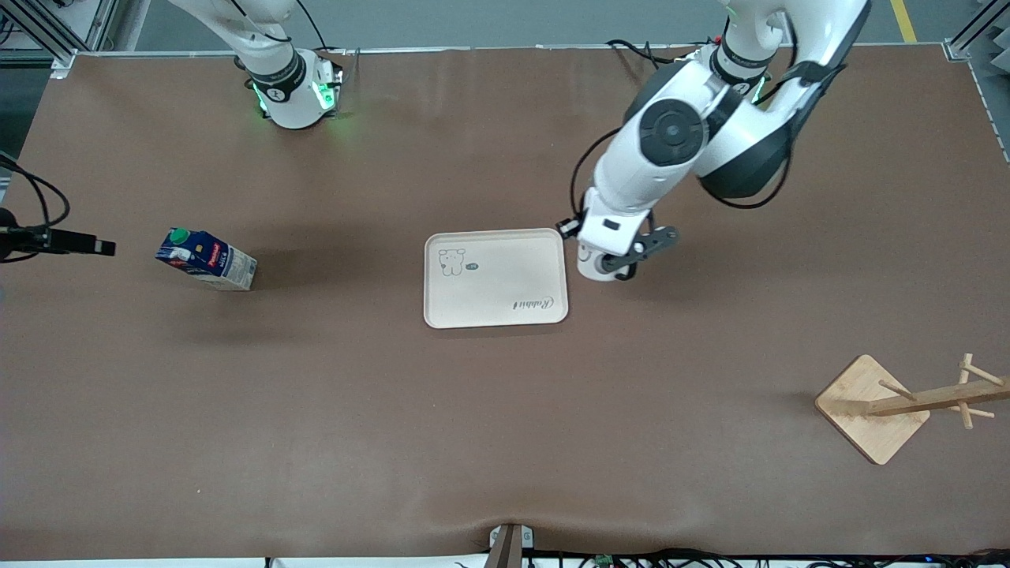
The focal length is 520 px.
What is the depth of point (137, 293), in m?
1.145
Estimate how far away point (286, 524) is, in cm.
97.2
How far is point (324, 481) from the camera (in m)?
0.999
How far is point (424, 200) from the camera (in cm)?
120.7
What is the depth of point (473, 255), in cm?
115.4
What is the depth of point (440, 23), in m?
2.446
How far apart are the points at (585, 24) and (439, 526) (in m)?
2.255
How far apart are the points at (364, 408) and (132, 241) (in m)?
0.683
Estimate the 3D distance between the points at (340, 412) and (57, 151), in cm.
99.6
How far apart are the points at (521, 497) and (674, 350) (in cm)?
42.5
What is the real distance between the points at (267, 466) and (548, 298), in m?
0.652
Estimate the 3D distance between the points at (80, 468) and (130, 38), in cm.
227.8
